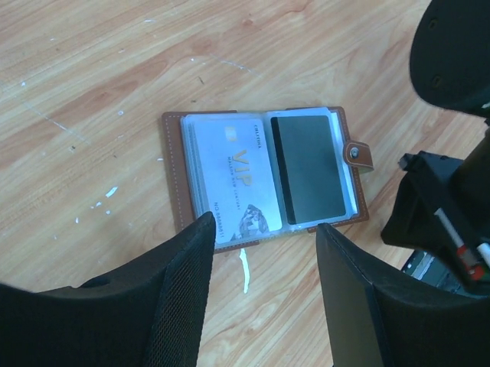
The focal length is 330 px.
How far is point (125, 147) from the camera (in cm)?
22.1
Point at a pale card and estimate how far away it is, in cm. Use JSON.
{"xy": [231, 172], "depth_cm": 23.6}
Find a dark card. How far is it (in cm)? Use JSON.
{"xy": [308, 167], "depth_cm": 26.4}
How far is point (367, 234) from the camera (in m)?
0.300
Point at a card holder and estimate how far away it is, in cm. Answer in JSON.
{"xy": [266, 172], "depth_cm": 24.9}
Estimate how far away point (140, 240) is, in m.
0.217
